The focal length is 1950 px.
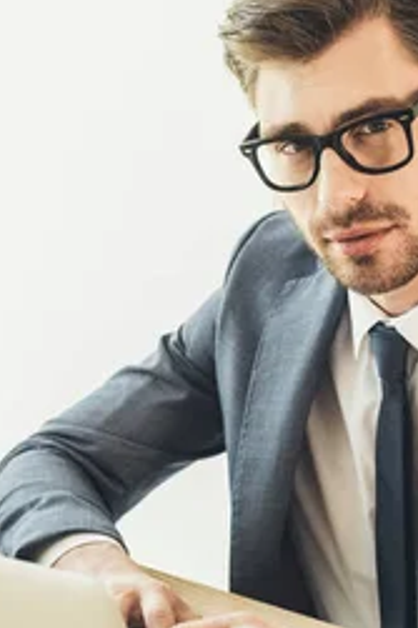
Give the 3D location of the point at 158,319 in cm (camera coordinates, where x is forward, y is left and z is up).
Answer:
(360, 9, -1)

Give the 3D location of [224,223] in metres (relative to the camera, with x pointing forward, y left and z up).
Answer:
(3.43, -0.03, 0.16)

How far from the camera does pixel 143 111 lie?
3.52 metres

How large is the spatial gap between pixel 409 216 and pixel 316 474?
0.33 metres

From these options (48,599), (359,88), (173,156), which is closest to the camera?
(48,599)

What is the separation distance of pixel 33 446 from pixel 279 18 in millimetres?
558

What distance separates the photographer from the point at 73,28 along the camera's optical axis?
3605 mm

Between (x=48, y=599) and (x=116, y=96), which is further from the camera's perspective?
(x=116, y=96)

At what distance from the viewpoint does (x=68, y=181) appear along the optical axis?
370cm

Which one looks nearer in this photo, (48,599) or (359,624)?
(48,599)

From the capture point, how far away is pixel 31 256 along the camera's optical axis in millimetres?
3810

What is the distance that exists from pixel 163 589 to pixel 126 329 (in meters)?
1.94

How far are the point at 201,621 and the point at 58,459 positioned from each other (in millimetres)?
529

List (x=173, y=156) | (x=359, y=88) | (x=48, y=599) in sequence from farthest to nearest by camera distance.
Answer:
(x=173, y=156) > (x=359, y=88) > (x=48, y=599)

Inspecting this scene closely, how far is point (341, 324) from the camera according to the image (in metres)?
2.01

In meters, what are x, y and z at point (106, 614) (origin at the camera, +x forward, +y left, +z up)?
(1.37, 0.07, -0.21)

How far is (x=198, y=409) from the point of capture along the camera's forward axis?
220 centimetres

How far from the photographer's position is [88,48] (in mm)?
3586

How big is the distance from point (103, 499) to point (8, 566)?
71cm

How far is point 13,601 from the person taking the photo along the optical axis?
56.3 inches

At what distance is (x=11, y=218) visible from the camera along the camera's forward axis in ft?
12.6

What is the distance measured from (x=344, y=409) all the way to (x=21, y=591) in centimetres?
66

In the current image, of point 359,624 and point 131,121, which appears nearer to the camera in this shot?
point 359,624
